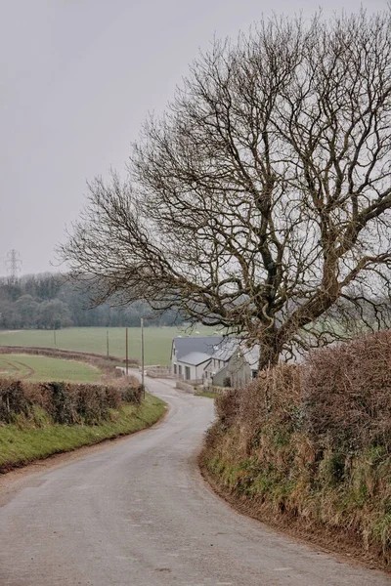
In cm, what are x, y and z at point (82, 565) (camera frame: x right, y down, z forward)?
(-149, 358, 884)

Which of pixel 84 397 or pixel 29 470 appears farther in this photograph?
pixel 84 397

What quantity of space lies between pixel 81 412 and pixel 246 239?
15305mm

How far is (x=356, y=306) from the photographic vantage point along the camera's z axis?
63.5 ft

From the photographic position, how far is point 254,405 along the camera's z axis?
49.9 ft

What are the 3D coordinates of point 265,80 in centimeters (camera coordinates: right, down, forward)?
(188, -573, 1808)

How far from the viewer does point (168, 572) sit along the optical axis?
27.7 ft

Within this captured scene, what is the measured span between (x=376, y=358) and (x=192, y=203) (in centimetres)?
1060

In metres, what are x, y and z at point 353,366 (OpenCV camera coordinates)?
(2.46, 1.15, 10.45)

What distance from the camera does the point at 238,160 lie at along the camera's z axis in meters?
18.8

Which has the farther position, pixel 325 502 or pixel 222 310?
pixel 222 310

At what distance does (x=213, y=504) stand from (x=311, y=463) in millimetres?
3179

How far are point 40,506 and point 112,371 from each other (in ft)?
194

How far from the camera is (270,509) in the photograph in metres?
12.2

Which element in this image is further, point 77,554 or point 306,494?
point 306,494

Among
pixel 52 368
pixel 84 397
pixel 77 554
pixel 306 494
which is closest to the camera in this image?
pixel 77 554

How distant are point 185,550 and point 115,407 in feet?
94.0

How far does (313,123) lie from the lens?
18203 mm

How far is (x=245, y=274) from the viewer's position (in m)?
18.9

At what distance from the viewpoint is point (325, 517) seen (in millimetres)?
10266

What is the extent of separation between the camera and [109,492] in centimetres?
1530

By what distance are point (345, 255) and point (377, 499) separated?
27.5 ft

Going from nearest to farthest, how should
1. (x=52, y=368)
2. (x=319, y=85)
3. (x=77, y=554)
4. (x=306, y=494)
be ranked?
(x=77, y=554), (x=306, y=494), (x=319, y=85), (x=52, y=368)
